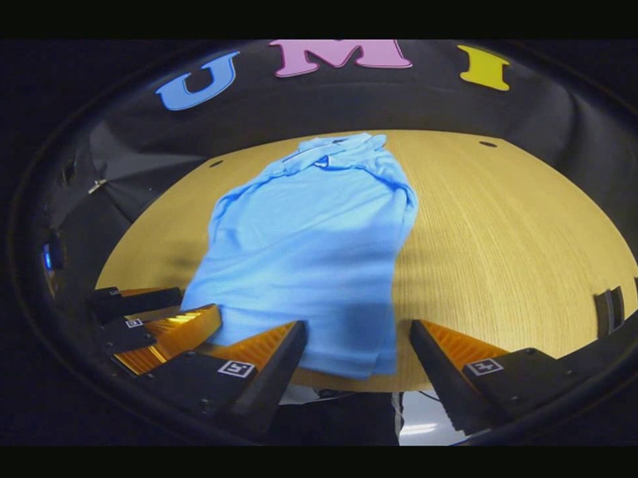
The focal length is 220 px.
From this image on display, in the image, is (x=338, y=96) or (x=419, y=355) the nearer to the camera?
(x=419, y=355)

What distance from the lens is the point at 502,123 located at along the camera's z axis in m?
0.434

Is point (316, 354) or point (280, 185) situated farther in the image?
point (280, 185)

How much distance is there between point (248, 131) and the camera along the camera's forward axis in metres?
0.658

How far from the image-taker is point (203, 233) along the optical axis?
31.6cm

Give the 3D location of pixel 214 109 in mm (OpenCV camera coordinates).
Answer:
(-397, -511, 553)

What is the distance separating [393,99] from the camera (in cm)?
48.9

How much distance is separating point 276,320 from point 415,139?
56.0 cm

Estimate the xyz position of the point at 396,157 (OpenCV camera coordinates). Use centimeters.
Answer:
(15.0, -19.0, 38.1)

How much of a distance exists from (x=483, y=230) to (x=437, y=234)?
6.2 cm

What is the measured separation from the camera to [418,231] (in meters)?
0.213

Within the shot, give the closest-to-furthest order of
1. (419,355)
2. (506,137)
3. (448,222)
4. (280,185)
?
(419,355)
(448,222)
(280,185)
(506,137)

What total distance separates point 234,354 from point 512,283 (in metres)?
0.229

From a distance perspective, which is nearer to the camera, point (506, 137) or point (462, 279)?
point (462, 279)

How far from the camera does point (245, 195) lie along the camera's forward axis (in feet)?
1.176

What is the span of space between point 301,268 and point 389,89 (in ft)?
2.073

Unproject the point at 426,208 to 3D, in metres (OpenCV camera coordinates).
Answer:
(0.135, -0.046, 0.241)

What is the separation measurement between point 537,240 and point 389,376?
24.5cm

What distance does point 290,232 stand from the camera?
0.256 meters

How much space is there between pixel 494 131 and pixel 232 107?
94.4 centimetres

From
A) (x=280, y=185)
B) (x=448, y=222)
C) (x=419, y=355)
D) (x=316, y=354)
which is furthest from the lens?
(x=280, y=185)

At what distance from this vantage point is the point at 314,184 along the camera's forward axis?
1.142 feet

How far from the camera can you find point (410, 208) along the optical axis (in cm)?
24.1
